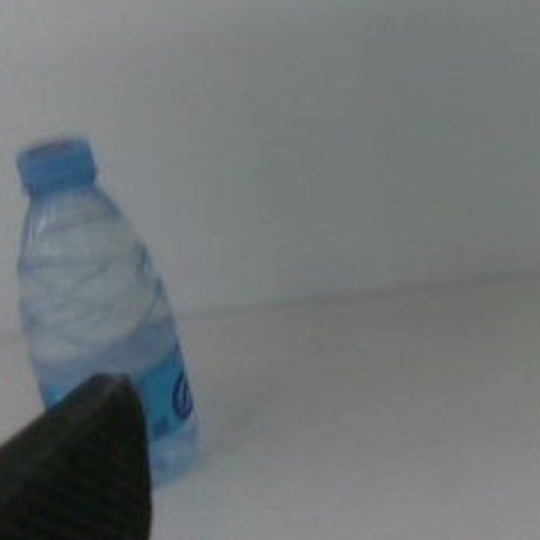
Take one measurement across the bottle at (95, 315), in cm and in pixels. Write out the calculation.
Actual size: about 6.5 cm
Endpoints: (25, 333), (167, 297)
Size in the image = sqrt((167 - 25)^2 + (333 - 297)^2) = 146 px
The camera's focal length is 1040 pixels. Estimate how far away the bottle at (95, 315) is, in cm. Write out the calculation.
Distance = focal length * actual size / size in the image = 1040 * 6.5 / 146 = 46.3 cm
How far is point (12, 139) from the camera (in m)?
0.637
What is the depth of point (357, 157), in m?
0.633
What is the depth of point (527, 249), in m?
0.652
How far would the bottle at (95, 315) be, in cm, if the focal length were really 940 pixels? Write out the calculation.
Distance = focal length * actual size / size in the image = 940 * 6.5 / 146 = 41.8 cm
